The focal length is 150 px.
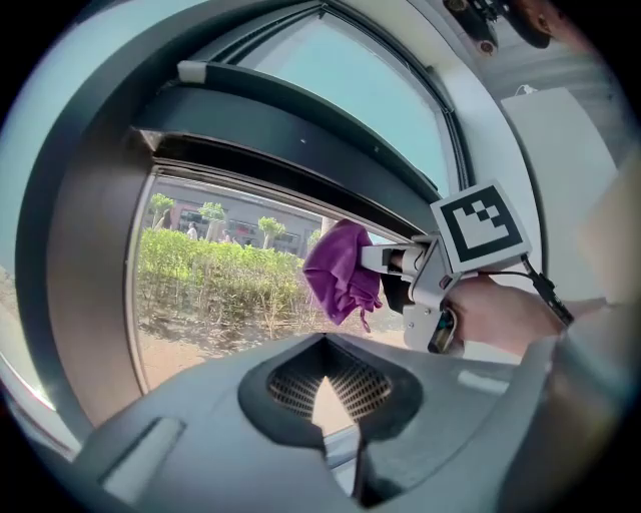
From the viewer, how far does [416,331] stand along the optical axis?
0.126 metres

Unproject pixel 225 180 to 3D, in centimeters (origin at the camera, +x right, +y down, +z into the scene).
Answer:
(-12.9, -10.4, 16.7)

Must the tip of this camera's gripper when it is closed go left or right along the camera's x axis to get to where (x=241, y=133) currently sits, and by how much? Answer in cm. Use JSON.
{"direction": "left", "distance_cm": 8.2}

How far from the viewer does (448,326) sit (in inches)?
4.34

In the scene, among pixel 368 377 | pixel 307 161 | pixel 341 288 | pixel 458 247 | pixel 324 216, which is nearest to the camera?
pixel 368 377

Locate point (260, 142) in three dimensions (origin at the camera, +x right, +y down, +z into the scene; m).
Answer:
(-0.058, -0.109, 0.114)

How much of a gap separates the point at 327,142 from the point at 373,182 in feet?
0.263

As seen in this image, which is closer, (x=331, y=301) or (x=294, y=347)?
(x=294, y=347)

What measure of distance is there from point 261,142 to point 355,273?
178 millimetres

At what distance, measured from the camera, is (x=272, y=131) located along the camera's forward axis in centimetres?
11.8

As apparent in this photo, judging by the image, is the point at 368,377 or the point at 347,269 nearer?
the point at 368,377

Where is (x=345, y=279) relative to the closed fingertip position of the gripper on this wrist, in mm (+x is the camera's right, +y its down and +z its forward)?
(20, -29, 75)

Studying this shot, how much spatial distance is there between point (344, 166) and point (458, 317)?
0.198 m

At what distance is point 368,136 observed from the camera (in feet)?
0.517

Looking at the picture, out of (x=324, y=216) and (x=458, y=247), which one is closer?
(x=458, y=247)

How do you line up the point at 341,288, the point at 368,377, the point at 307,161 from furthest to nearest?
the point at 341,288
the point at 307,161
the point at 368,377

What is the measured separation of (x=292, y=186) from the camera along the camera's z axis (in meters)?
0.191

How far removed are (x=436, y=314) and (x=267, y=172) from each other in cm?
24.2

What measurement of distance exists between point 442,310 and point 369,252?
10.1 cm

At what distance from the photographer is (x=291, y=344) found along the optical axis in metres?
0.086

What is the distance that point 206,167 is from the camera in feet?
0.454

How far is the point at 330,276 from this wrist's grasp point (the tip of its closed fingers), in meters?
0.092

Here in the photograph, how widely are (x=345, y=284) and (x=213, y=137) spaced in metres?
0.207

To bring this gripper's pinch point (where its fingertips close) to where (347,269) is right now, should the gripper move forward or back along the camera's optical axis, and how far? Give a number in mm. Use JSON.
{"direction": "forward", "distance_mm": 76}

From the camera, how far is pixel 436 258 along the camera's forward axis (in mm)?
106

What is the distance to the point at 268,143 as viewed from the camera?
0.118 meters

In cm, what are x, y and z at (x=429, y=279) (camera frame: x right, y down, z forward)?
(8.7, 1.6, 10.8)
